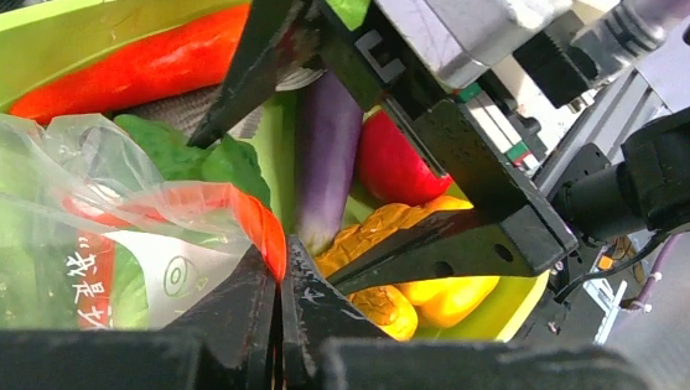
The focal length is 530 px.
Query: From the viewpoint of this shot, is pixel (x=668, y=332) under 100 cm away? Write 1 for yes and 0 for no.
Result: 1
Query: Quick one: depth of pixel (x=239, y=297)? Answer in cm. Reply in plain English.
Result: Along the camera's viewing axis, pixel (x=239, y=297) is 9.5 cm out.
Query: What depth does the camera see pixel (x=676, y=9) at? Answer in cm. Reply in plain English.
Result: The distance from the camera to pixel (x=676, y=9) is 11.6 cm.
Query: Does pixel (x=473, y=329) lie beyond 80 cm of the camera? Write 1 for yes and 0 for no.
Result: 0
